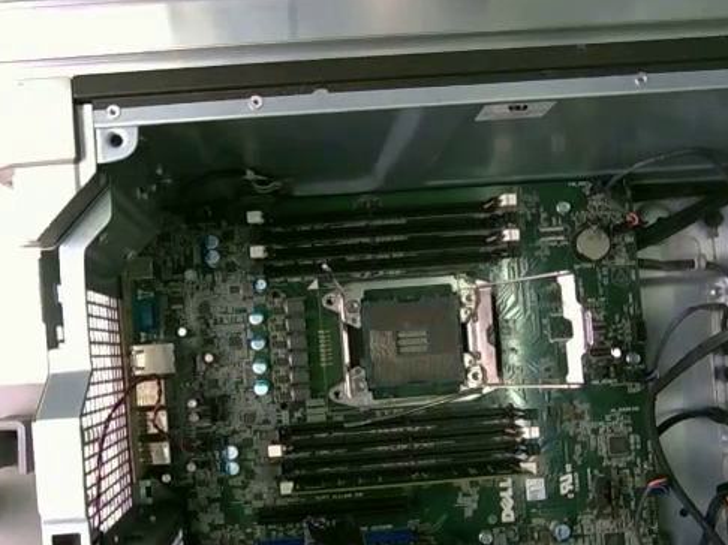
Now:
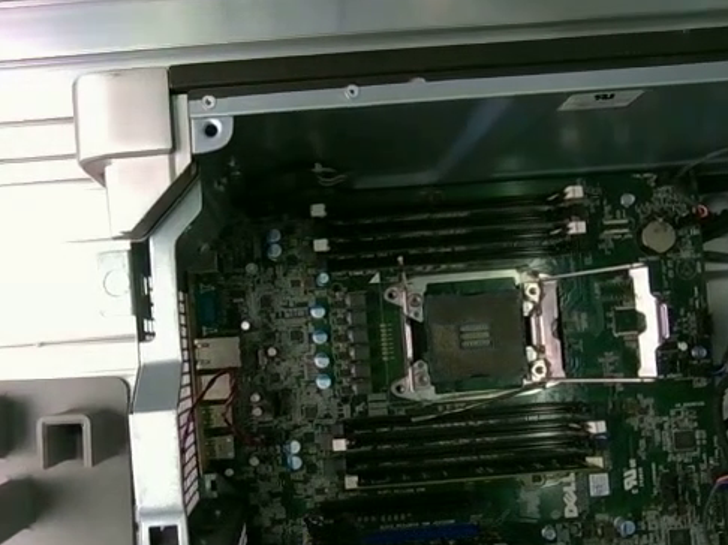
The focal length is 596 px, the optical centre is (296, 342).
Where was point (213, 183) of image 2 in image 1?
[135, 191]
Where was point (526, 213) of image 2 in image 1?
[462, 220]
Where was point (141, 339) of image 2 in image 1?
[52, 346]
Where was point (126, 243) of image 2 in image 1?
[37, 251]
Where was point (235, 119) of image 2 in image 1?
[140, 128]
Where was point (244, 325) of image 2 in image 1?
[181, 331]
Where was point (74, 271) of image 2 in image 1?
[15, 277]
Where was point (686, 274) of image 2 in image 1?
[621, 281]
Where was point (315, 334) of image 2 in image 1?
[253, 340]
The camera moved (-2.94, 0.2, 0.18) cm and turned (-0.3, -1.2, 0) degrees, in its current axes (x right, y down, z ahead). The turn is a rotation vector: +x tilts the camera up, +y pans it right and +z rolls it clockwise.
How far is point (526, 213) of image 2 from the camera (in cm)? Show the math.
Same point in image 1: (462, 220)
Lens distortion: small
Corrected for the turn = (462, 220) rotated by (0.3, 1.2, 0) degrees = (476, 216)
Shift in x = 476 - 526 = -50 px
Pixels from centre = 476 - 296 = 180 px
Depth = (focal length · move right - pixels from centre · move ahead) / shift = (596 · (-2.94) - 180 · 0.18) / (-50) = (-1752.24 - 32.4) / (-50) = -1784.64 / (-50) = 35.7 cm
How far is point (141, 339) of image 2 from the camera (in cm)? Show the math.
Same point in image 1: (52, 346)
Lens distortion: small
Corrected for the turn = (52, 346) rotated by (0.3, 1.2, 0) degrees = (66, 343)
Shift in x = 66 - 141 = -75 px
Pixels from centre = 66 - 296 = -230 px
Depth = (focal length · move right - pixels from centre · move ahead) / shift = (596 · (-2.94) - (-230) · 0.18) / (-75) = (-1752.24 - (-41.4)) / (-75) = -1710.84 / (-75) = 22.8 cm
